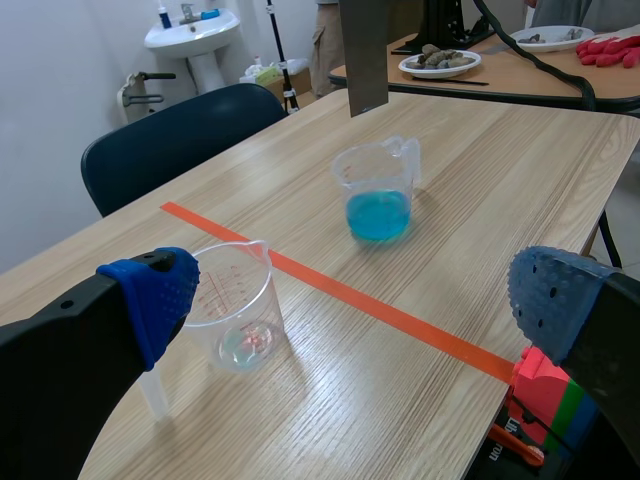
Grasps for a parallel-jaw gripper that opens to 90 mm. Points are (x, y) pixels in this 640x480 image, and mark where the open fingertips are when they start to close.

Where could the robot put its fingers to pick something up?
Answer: [[338, 208], [414, 186]]

